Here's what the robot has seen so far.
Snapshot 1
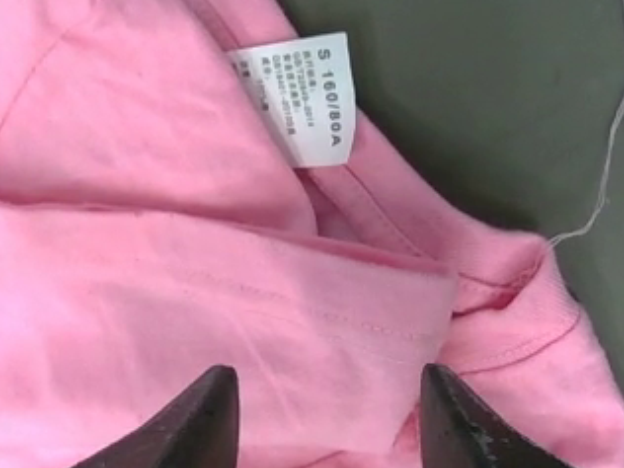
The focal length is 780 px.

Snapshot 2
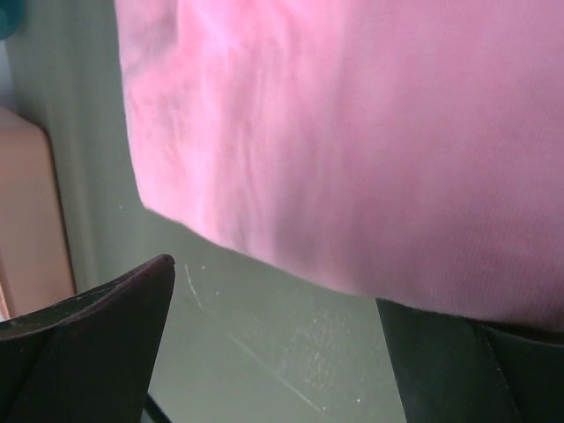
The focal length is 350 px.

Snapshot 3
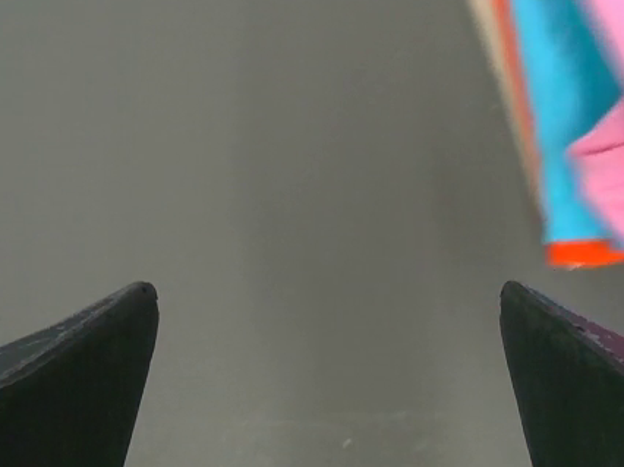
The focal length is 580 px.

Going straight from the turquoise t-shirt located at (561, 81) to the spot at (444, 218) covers 10.6 centimeters.
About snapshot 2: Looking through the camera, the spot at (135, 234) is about 31.6 centimeters away.
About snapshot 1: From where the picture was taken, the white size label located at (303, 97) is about 18.8 centimeters away.
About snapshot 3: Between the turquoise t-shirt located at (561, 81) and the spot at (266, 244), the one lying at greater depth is the spot at (266, 244).
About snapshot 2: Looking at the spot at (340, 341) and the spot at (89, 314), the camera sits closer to the spot at (89, 314).
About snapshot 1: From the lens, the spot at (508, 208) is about 18.5 centimeters away.
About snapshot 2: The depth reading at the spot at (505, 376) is 6.4 centimeters.
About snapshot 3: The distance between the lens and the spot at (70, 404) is 10.3 centimeters.
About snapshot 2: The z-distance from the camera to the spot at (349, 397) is 18.2 centimeters.
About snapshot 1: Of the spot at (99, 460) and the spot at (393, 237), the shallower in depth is the spot at (99, 460).
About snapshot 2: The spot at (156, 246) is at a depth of 29.2 centimeters.
